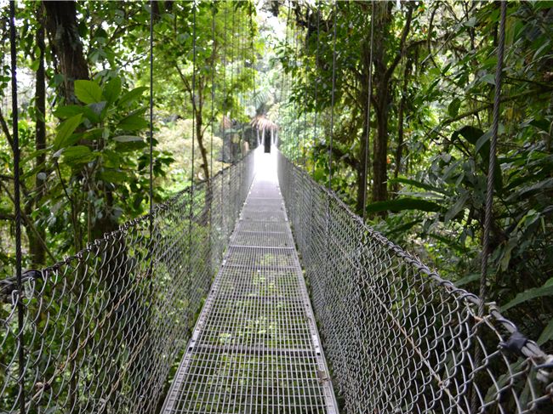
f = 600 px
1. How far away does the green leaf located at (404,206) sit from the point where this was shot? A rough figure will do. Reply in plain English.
4.2 m, roughly.
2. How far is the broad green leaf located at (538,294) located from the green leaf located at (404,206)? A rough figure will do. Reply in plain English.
Around 1.1 m.
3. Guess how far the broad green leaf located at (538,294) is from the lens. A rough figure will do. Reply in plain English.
It's about 3.3 m away.
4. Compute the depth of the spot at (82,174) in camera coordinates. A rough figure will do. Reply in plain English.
4.9 m from the camera.
